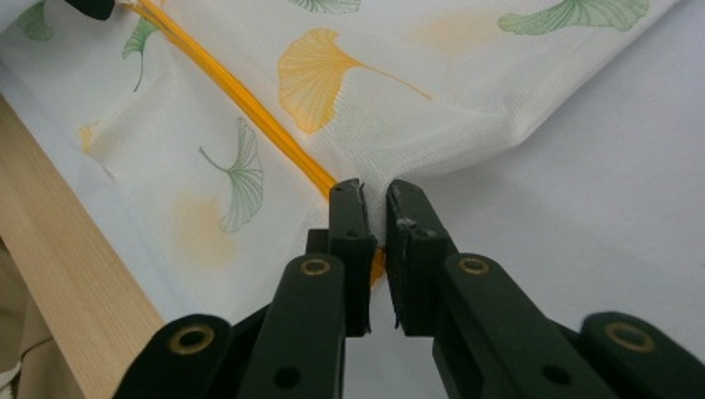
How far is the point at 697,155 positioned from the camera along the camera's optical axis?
5.32 inches

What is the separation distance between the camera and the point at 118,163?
0.222 m

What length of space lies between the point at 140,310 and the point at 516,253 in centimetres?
19.6

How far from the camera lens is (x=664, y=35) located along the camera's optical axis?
0.503 ft

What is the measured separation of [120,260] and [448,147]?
20.2cm

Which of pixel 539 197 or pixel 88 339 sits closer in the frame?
pixel 539 197

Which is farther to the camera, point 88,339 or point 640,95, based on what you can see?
point 88,339

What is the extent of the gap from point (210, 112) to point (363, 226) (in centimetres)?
15.8

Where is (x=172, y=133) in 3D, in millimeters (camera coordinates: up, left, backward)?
(39, 107, -215)

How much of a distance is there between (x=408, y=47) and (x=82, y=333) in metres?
0.242

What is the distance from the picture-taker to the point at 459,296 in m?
0.064

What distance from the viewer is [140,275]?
188 millimetres

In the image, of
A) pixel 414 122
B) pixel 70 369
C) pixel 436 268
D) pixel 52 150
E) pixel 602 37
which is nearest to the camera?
pixel 436 268

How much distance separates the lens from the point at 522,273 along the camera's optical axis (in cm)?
14.0

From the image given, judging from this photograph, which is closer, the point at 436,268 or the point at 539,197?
the point at 436,268

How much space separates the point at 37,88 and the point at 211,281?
236mm

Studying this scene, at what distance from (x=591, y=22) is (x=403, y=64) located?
86 millimetres

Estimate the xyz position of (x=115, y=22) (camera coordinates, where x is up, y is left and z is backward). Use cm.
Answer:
(12.9, 17.2, -26.1)

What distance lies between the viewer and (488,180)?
0.509 ft

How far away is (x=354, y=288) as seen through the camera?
0.262 ft

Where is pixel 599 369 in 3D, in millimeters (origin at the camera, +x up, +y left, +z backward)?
(-26, -38, -55)

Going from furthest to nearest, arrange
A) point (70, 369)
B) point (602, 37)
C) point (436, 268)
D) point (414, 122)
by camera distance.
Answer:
point (70, 369) > point (602, 37) > point (414, 122) > point (436, 268)

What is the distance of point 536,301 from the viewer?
5.34 inches
